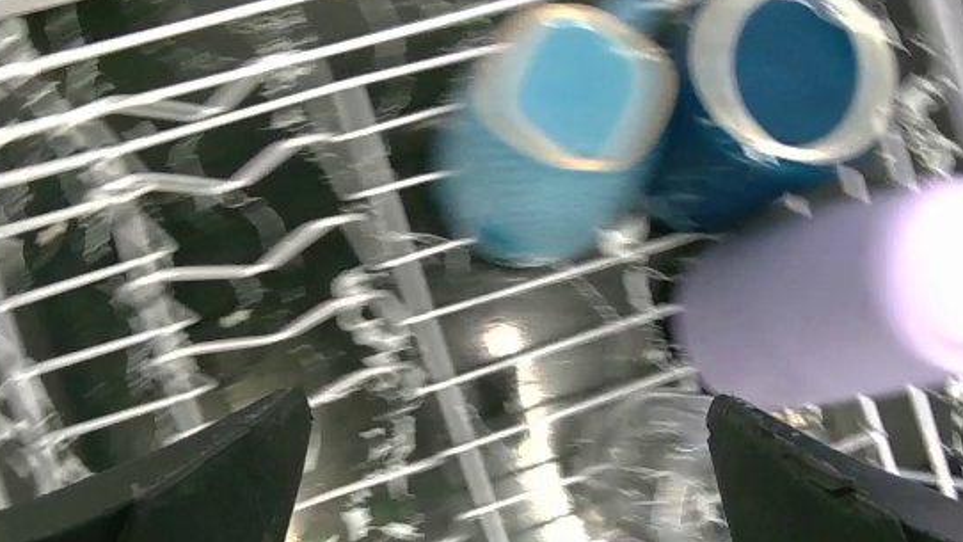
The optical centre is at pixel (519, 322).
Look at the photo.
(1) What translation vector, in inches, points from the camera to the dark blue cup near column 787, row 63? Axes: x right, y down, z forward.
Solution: (3.8, -3.7, 9.8)
